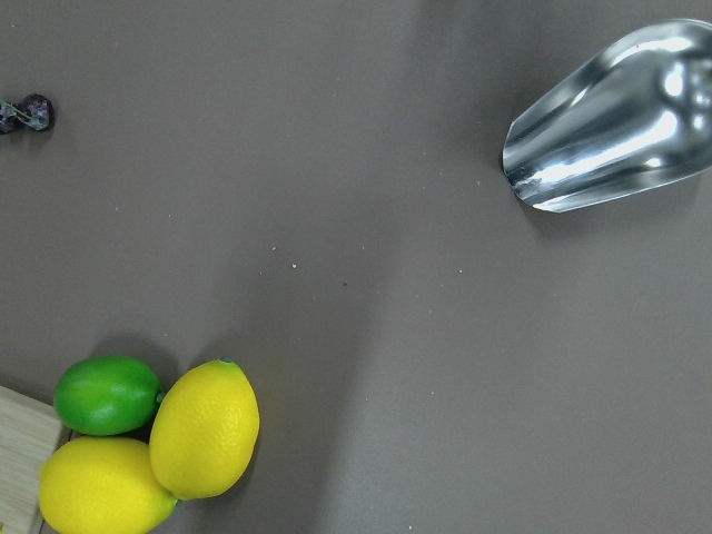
For this image, determine the depth of the point at (502, 213). Reply in plain English. Measured from the camera, the point at (502, 213) is 35.9 cm away.
Compute the depth of the point at (276, 442) in camera coordinates. Reply in plain English. The range from the camera to the point at (276, 442) is 36.9 cm.
Is the point at (179, 468) more remote from the camera than the point at (159, 239)? Yes or no? No
At what distance from the camera does the point at (506, 518) appear? Reply in plain English. The point at (506, 518) sits 35.3 cm from the camera.
If I'm looking through this camera, how far away is the point at (165, 185)? Reply in plain English. Judging by eye, the point at (165, 185) is 38.2 cm from the camera.
Say the depth of the point at (487, 129). Reply in plain English. The point at (487, 129) has a depth from the camera of 36.1 cm.
Distance of the point at (276, 442) relative to the point at (165, 185)? Reply in plain English. Measured in 3D, the distance from the point at (165, 185) to the point at (276, 442) is 20.5 cm.
